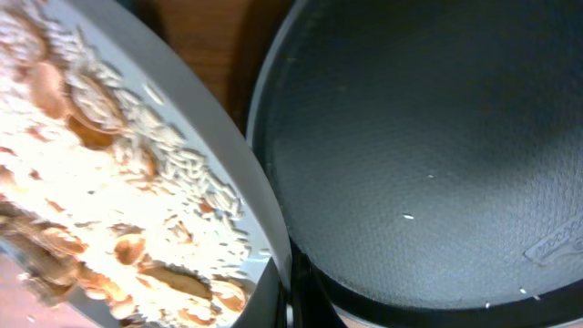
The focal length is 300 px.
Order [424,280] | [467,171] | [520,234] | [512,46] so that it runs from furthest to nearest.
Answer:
[424,280]
[520,234]
[467,171]
[512,46]

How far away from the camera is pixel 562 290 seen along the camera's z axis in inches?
10.67

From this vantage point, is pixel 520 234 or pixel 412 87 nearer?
pixel 412 87

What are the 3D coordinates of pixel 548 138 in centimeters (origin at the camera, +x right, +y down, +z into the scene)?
(18.4, -1.9, 21.0)

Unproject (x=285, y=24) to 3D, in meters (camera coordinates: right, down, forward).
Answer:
(-0.004, -0.082, 0.172)

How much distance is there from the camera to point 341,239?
260 millimetres

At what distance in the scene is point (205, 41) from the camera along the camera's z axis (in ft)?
0.647

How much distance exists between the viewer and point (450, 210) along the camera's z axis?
24.1 centimetres

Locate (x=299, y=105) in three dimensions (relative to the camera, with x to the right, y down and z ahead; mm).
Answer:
(5, -42, 210)

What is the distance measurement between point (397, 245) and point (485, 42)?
0.553 feet

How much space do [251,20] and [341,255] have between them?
204mm

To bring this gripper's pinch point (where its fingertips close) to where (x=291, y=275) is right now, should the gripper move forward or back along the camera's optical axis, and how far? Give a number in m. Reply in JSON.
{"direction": "back", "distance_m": 0.017}

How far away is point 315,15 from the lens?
17.9 cm

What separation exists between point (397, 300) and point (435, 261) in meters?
0.058

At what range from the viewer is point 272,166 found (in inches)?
9.15

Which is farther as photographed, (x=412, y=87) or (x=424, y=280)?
(x=424, y=280)

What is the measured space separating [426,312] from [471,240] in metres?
0.095

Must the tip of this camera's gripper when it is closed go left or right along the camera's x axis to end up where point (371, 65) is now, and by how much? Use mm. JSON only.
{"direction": "right", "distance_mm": 53}

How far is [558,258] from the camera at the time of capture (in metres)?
0.256

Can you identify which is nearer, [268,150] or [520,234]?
[268,150]

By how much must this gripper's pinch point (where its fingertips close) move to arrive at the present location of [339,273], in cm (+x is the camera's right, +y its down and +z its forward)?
(4.5, 6.9, 18.2)

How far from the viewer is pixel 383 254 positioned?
265 millimetres

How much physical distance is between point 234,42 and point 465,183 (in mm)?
201

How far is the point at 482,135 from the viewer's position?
212 mm

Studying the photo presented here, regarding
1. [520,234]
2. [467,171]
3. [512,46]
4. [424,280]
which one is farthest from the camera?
[424,280]

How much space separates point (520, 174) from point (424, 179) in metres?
0.072

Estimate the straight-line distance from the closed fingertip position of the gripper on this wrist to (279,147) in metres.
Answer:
0.138
